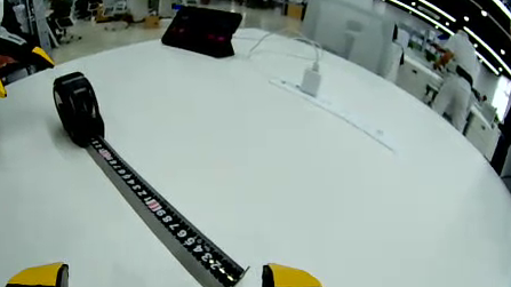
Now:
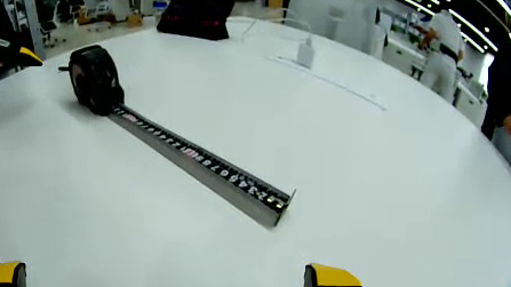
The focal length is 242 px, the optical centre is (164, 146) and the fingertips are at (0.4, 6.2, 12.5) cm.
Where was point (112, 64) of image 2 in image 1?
[92, 95]
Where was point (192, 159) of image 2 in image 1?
[153, 213]
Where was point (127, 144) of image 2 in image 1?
[98, 183]
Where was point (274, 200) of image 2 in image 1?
[226, 271]
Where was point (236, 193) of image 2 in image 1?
[189, 258]
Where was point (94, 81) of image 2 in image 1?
[71, 112]
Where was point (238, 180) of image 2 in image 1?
[194, 243]
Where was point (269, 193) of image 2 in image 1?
[223, 263]
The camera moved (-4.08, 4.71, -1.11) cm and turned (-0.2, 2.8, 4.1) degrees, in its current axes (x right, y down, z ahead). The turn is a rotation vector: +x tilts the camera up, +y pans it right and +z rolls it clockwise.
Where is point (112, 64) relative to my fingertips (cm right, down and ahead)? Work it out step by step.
Same point in image 1: (92, 95)
Lens distortion: small
Without the rotation = (92, 95) rotated by (0.2, -2.8, -4.1) degrees = (75, 99)
Disparity in x = 75 - 112 = -37 px
Pixels from centre = 75 - 164 = -89 px
Depth = (focal length * move right - pixels from centre * move ahead) / disparity = (242 * (-4.08) - (-89) * (-1.11)) / (-37) = (-987.36 - 98.79) / (-37) = -1086.15 / (-37) = 29.4 cm
Right of the camera ≈ -6.7 cm
Down from the camera ≈ -10.5 cm
Offset = (right, down, depth) - fingertips = (-6.7, -10.5, 29.4) - (0.4, 6.2, 12.5) = (-7.1, -16.7, 16.9) cm
Between the fingers? no
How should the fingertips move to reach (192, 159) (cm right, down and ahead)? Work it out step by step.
Same point in image 1: (153, 213)
Lens distortion: small
Without the rotation = (153, 213) rotated by (0.2, -2.8, -4.1) degrees = (146, 213)
Disparity in y = 213 - 159 = 54 px
Pixels from centre = 213 - 146 = 67 px
Depth = (focal length * move down - pixels from centre * move ahead) / disparity = (242 * 4.71 - 67 * (-1.11)) / 54 = (1139.82 - (-74.37)) / 54 = 1214.19 / 54 = 22.5 cm
Right of the camera = (x - centre x) * depth / focal length = (192 - 164) * 22.5 / 242 = 2.6 cm
Down from the camera = (y - centre y) * depth / focal length = (159 - 146) * 22.5 / 242 = 1.2 cm
Offset = (right, down, depth) - fingertips = (2.6, 1.2, 22.5) - (0.4, 6.2, 12.5) = (2.2, -5.0, 10.0) cm
Between the fingers? no
